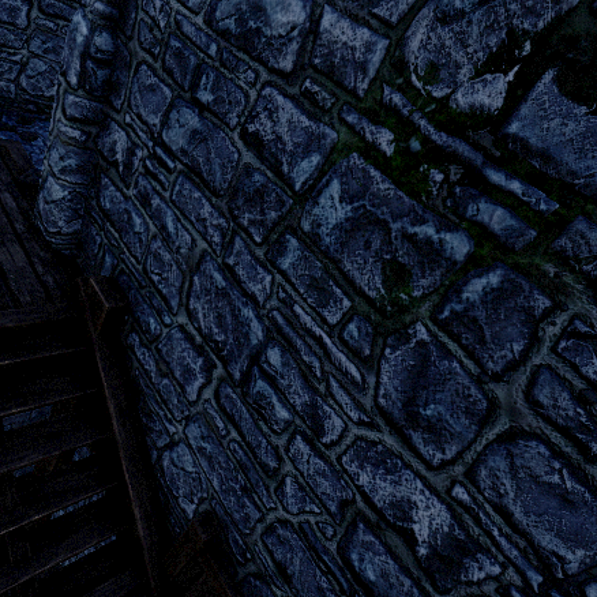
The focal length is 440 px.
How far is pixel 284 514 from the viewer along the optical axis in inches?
111

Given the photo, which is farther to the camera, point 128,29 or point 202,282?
point 128,29

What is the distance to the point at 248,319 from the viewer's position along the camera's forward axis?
2.83 metres

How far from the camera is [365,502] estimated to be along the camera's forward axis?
7.79 feet

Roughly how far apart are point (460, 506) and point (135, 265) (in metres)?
2.98

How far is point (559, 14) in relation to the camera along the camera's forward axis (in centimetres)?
159

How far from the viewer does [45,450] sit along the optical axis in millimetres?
3448

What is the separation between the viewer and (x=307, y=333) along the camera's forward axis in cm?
252

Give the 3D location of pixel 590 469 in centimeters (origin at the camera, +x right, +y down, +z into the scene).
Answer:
(110, 65, 167)

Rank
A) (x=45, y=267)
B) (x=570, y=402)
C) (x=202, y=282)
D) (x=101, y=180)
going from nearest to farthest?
(x=570, y=402) < (x=202, y=282) < (x=101, y=180) < (x=45, y=267)

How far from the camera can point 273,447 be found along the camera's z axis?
2.81 meters

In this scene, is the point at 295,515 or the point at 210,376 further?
the point at 210,376

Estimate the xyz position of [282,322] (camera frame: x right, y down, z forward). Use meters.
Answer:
(-0.10, 0.15, 2.64)

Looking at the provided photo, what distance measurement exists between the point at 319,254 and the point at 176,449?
2.22 m

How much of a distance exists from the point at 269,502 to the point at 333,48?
107 inches

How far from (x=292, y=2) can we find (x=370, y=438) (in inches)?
92.6

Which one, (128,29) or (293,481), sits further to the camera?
(128,29)

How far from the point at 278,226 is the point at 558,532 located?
1958 millimetres

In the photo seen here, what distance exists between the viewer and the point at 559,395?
5.63 ft

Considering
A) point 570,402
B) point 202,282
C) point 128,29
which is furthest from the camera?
point 128,29

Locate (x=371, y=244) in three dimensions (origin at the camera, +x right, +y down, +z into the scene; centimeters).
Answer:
(36, -27, 218)

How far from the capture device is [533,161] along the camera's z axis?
1690mm

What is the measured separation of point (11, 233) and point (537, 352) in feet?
15.5
